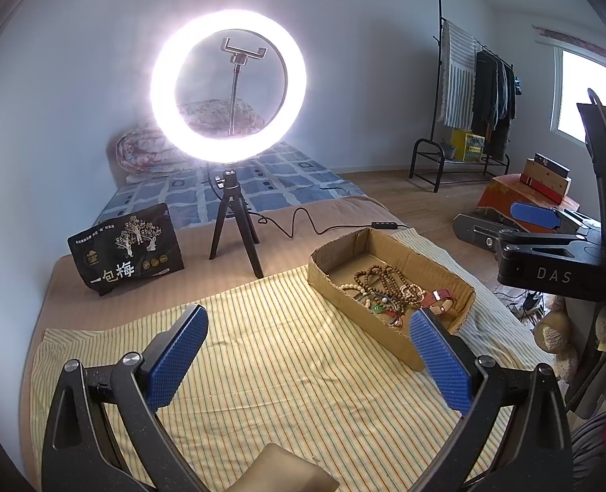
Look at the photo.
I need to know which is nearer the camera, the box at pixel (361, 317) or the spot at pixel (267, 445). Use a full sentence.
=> Of the box at pixel (361, 317) and the spot at pixel (267, 445), the lower depth value goes to the spot at pixel (267, 445).
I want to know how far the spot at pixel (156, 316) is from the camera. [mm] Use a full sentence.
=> As far as I can tell, the spot at pixel (156, 316) is 360mm from the camera.
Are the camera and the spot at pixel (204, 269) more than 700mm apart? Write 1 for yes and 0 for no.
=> 0
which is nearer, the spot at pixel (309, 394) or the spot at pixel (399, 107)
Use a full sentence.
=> In this photo, of the spot at pixel (309, 394) and the spot at pixel (399, 107), the one closer to the camera is the spot at pixel (309, 394).
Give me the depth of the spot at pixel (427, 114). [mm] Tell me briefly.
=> The spot at pixel (427, 114) is at a depth of 1876mm.
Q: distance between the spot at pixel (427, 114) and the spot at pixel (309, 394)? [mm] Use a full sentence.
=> The direct distance between the spot at pixel (427, 114) and the spot at pixel (309, 394) works out to 2449mm.
